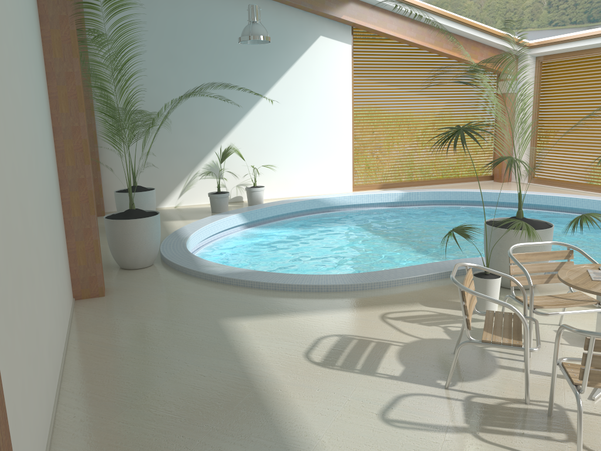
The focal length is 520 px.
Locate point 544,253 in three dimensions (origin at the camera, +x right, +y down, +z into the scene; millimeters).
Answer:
(1933, 221, 4126)

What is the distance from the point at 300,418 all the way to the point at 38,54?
3.66 metres

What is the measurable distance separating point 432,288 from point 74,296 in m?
3.66

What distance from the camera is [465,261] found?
6.02 metres

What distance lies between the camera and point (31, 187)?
3286mm

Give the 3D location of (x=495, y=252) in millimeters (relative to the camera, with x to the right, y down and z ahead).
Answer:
(1952, 267, 5206)

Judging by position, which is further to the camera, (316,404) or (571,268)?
(571,268)

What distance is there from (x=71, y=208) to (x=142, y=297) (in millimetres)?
1128

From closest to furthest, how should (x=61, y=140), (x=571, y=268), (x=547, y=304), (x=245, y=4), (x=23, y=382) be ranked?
(x=23, y=382) → (x=571, y=268) → (x=547, y=304) → (x=61, y=140) → (x=245, y=4)

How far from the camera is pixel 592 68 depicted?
11.3 metres

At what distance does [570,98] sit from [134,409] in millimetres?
11907

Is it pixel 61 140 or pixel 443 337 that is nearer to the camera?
pixel 443 337

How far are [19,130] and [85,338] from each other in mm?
2006

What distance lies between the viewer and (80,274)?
5.27 metres

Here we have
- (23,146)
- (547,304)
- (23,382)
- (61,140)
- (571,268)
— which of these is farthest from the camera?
(61,140)

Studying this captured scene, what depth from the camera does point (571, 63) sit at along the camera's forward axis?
11759 millimetres

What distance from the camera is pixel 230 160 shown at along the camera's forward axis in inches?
431

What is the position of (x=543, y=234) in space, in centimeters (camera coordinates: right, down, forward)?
(234, 9, 502)

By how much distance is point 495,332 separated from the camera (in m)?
3.40

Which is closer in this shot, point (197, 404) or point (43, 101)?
point (197, 404)

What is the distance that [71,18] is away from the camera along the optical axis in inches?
190

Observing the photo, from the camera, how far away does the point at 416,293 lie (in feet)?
17.1

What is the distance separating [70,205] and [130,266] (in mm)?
1373
